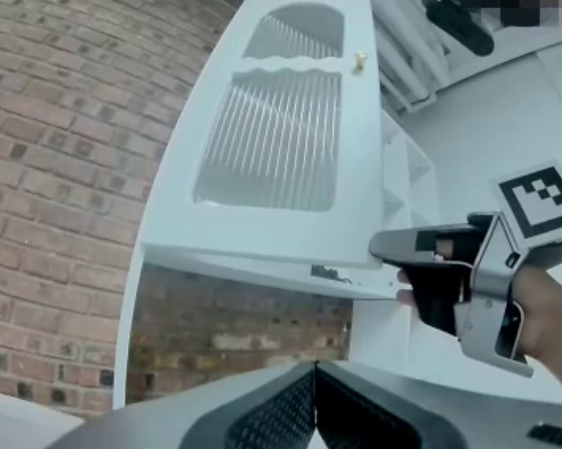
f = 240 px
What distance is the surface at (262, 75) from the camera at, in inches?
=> 14.2 inches
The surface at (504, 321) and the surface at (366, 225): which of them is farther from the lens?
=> The surface at (366, 225)
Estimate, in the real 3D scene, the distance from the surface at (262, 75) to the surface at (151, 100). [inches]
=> 18.6 inches
